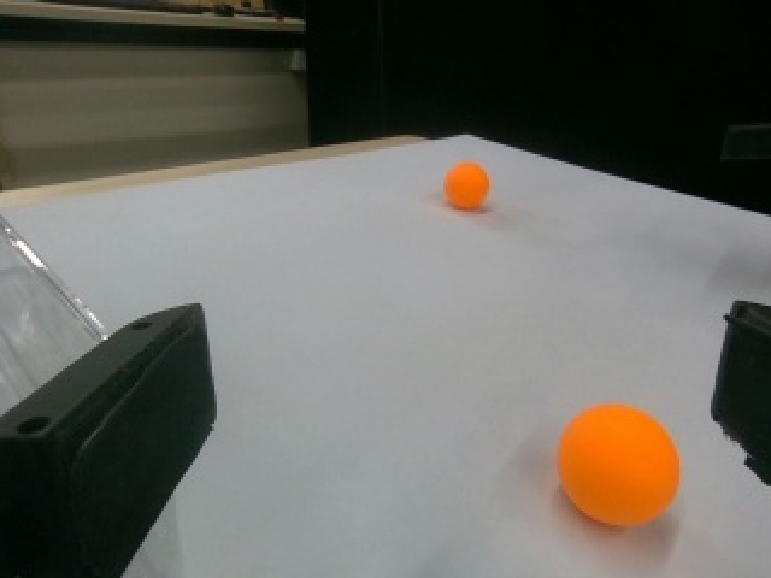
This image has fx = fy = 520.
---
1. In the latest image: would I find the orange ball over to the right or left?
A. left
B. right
B
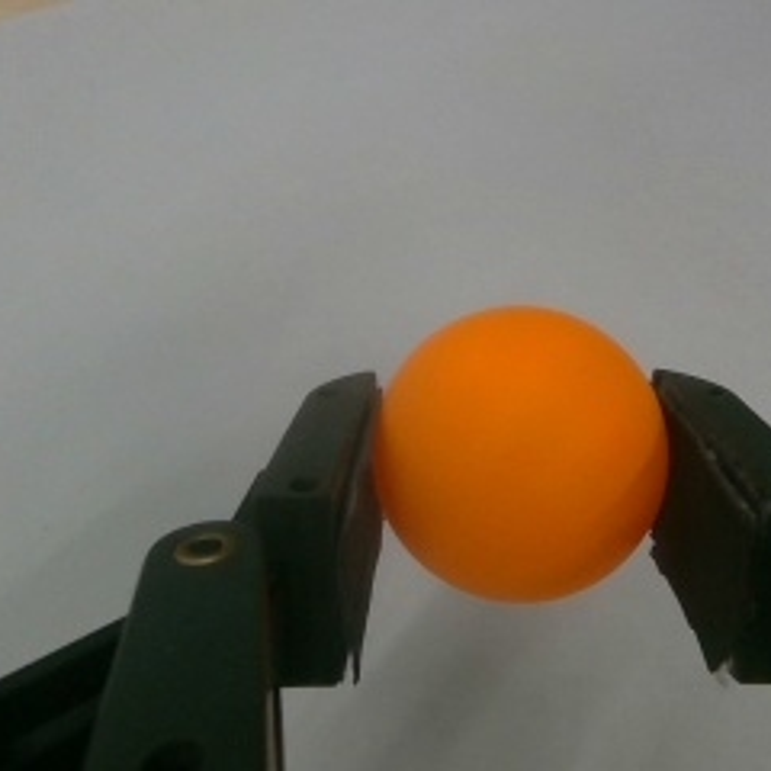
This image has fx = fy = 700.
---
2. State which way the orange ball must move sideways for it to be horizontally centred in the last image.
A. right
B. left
B
